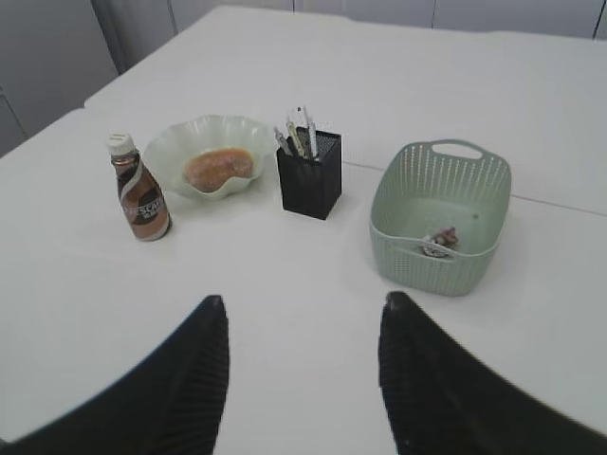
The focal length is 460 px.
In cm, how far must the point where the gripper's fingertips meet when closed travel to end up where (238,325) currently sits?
47.1

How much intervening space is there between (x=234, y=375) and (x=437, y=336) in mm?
468

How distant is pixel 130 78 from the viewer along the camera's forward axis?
1121 mm

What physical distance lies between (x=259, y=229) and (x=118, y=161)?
0.711 ft

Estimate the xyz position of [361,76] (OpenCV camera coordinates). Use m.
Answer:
(0.125, -0.295, 1.031)

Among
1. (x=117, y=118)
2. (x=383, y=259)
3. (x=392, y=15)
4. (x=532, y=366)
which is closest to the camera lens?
(x=532, y=366)

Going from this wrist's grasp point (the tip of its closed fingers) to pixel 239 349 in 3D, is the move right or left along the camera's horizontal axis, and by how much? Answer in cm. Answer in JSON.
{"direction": "left", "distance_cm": 7.6}

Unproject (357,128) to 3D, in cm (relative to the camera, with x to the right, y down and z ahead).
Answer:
(9.8, -15.4, 88.2)

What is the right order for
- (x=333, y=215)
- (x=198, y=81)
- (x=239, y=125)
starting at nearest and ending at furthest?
(x=333, y=215) < (x=239, y=125) < (x=198, y=81)

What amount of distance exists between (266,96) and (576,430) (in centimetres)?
98.8

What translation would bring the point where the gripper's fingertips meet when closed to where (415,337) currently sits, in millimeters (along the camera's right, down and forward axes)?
(23, 0, -28)

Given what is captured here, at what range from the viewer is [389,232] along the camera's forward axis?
25.95 inches

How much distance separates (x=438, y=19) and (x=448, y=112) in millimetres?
462

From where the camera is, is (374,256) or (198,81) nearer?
(374,256)

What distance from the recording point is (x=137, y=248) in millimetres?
686

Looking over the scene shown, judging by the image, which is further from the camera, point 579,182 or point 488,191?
point 579,182

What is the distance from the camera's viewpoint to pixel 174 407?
74 millimetres

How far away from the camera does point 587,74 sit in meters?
0.951

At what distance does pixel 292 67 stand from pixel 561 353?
2.692 ft

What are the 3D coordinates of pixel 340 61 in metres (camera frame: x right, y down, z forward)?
(0.082, -0.349, 1.096)

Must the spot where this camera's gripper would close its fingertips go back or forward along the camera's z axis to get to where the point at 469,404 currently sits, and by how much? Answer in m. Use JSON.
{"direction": "back", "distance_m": 0.050}

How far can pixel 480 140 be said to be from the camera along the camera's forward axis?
0.816 m

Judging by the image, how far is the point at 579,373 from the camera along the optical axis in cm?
49.1

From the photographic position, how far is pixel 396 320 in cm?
10.1

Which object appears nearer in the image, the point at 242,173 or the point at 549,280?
the point at 549,280

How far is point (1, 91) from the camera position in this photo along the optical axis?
1407mm

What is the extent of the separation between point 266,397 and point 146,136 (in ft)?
1.998
